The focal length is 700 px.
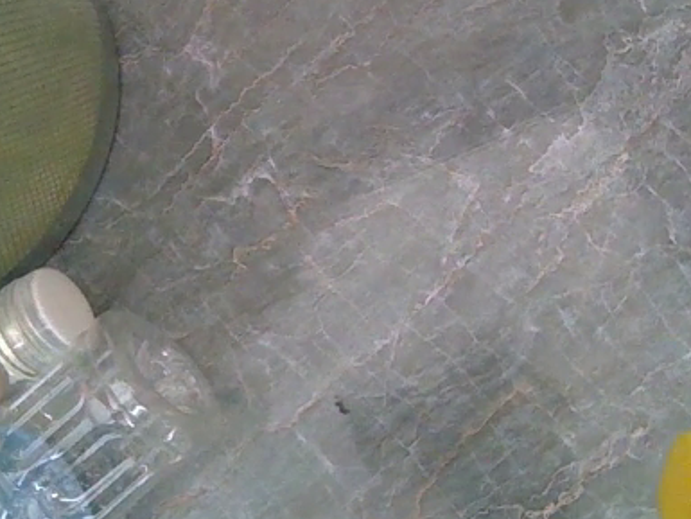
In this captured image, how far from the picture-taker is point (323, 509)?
0.931 ft

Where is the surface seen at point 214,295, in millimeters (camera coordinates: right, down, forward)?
(-57, 15, 304)

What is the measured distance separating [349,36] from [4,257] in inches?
6.94

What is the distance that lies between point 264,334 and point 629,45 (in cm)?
19.2

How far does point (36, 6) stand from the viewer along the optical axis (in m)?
0.258

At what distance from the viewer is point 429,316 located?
286mm

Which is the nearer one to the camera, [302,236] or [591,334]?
[591,334]

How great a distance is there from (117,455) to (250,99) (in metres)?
0.159

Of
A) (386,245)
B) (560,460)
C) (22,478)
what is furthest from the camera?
(386,245)

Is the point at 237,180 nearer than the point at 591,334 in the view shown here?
No

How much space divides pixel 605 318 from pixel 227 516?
169 mm

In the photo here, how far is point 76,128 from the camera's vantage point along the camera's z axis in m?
0.289

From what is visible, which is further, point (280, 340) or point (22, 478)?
point (280, 340)

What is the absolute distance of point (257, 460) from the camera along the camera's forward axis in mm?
291

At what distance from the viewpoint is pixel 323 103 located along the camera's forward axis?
306 mm

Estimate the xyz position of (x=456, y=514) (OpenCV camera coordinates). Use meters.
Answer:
(0.041, 0.095, 0.275)

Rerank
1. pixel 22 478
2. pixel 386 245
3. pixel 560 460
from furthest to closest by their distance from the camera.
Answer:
1. pixel 386 245
2. pixel 560 460
3. pixel 22 478

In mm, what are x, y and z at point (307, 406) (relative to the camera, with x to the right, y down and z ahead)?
(-16, 59, 290)

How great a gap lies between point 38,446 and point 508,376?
174 mm

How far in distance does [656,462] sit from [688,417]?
0.020 metres

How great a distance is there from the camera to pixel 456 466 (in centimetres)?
27.7

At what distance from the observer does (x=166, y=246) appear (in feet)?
1.019

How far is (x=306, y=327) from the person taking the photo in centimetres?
29.4
